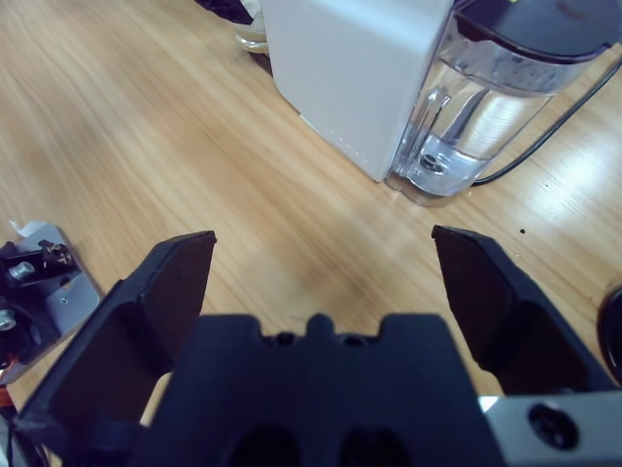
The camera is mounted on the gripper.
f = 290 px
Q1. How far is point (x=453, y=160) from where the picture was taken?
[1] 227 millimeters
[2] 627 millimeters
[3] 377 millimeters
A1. [1]

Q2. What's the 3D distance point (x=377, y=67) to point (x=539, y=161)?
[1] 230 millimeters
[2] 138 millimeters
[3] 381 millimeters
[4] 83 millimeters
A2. [1]

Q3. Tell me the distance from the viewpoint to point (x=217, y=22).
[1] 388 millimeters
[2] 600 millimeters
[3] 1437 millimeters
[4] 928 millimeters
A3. [1]

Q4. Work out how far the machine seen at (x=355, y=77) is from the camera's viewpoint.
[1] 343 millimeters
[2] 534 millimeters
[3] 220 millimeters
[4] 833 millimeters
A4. [3]

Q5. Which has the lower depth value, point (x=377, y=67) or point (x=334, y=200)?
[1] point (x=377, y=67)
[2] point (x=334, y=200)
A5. [1]

